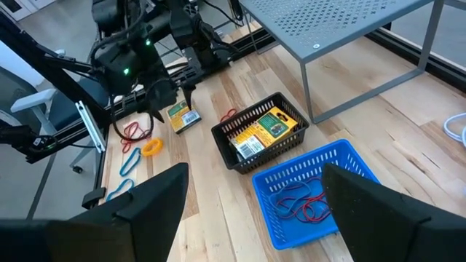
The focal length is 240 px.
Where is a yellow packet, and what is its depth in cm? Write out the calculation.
Pixel: (274, 126)
Edges: (239, 152), (287, 115)
Size in pixels = √((287 − 239)² + (152 − 115)²) = 61 px
True size ≈ 11.5 cm
Distance = focal length × true size ÷ size in pixels = 240 × 11.5 ÷ 61 = 45.2 cm
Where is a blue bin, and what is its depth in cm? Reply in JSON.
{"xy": [292, 233], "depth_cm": 34.2}
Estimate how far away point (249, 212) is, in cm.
38.9
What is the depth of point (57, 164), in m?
2.136
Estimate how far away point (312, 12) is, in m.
0.413
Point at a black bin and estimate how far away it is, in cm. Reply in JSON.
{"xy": [234, 126], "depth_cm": 47.4}
